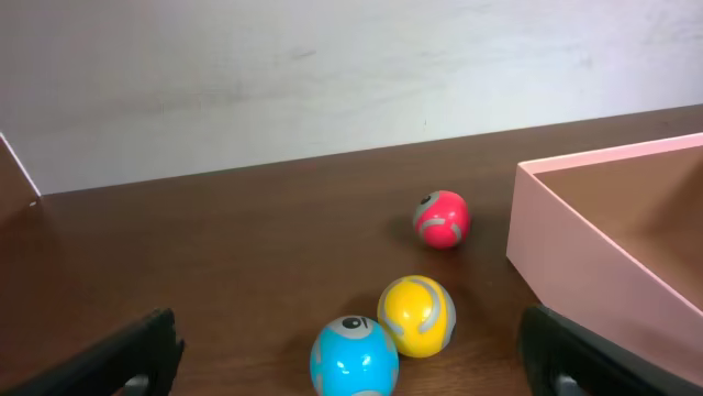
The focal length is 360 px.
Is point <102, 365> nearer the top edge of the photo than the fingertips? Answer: no
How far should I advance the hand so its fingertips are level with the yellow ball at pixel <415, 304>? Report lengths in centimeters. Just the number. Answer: 12.1
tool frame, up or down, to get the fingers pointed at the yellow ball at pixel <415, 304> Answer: down
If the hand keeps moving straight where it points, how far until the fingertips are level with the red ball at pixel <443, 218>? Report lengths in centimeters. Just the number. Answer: 23.3
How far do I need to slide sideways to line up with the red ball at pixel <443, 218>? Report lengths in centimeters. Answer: right by 8.8
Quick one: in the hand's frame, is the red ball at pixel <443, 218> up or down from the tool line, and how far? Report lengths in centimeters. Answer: down by 9.8
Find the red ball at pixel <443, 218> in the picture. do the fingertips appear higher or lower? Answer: lower
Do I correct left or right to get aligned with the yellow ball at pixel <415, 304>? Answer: right
